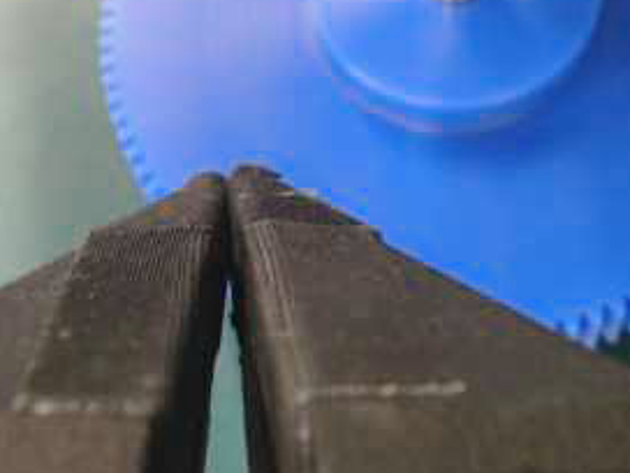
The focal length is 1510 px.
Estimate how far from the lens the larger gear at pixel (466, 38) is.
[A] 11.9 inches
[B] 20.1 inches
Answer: [A] 11.9 inches
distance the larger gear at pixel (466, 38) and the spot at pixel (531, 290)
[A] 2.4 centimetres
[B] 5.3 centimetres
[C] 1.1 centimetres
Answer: [B] 5.3 centimetres
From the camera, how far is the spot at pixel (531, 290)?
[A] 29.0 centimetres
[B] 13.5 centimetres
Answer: [A] 29.0 centimetres
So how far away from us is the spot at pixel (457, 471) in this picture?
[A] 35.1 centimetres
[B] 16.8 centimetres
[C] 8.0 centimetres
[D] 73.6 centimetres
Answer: [C] 8.0 centimetres
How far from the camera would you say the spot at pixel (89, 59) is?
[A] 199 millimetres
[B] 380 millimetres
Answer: [B] 380 millimetres
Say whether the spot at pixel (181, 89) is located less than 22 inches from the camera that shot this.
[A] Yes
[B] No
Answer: [A] Yes
